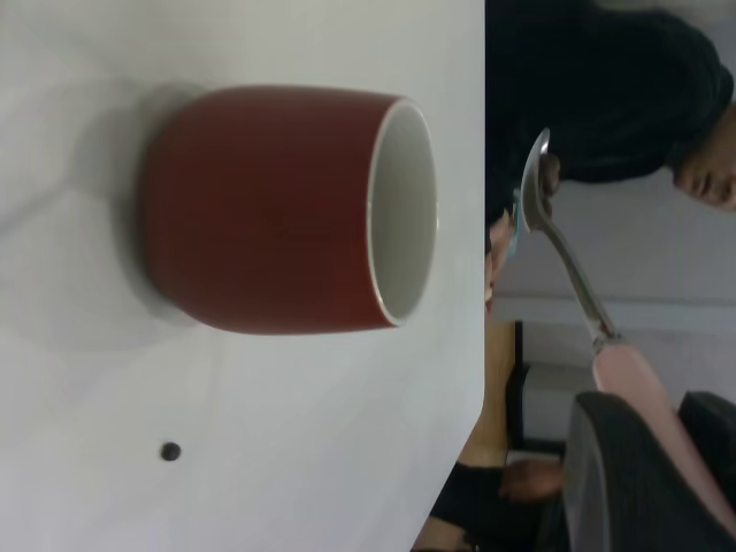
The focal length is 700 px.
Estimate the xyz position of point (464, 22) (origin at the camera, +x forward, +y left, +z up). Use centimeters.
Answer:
(67.5, -8.4, 25.0)

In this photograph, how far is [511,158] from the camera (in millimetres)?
1104

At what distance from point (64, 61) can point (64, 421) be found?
0.114 meters

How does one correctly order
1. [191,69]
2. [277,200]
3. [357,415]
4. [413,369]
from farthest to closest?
[413,369], [357,415], [191,69], [277,200]

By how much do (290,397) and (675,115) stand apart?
2.779 feet

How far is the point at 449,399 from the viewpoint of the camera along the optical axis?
0.708 metres

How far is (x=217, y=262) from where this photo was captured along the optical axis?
0.773ft

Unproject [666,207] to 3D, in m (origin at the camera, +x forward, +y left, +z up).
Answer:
(1.442, -0.590, 0.156)

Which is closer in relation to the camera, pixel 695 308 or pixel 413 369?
pixel 413 369

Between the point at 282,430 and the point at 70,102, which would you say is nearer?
the point at 70,102

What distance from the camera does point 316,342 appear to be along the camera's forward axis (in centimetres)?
40.1

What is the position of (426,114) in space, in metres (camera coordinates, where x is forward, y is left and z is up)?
(0.574, -0.041, 0.138)

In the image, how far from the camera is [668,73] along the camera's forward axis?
985 mm

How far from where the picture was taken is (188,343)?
0.287 metres

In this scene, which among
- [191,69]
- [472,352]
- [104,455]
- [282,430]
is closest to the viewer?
[104,455]

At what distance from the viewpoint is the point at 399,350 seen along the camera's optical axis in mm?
543

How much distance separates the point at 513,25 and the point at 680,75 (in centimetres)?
24.2

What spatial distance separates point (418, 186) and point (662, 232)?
130.0cm

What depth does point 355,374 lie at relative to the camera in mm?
460

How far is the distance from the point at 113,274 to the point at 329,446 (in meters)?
0.219

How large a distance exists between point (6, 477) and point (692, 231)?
144.0 cm

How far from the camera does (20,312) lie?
209 millimetres

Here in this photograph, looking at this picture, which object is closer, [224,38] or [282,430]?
[224,38]
